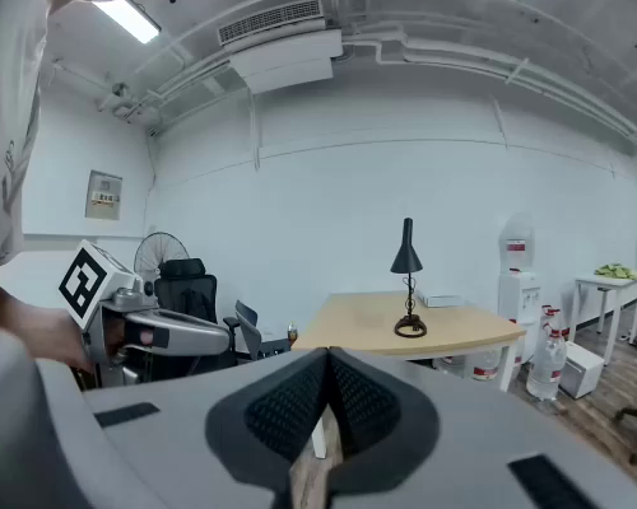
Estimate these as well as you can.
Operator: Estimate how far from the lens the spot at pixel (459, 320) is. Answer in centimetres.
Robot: 79.1
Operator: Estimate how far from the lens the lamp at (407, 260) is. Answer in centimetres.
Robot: 75.0
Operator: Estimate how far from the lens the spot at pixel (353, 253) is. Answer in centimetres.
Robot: 166.9
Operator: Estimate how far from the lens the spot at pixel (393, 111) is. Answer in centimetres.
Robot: 157.0
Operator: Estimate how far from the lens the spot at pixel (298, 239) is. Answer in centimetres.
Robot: 177.3
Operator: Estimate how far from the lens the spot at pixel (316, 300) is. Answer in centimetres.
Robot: 174.2
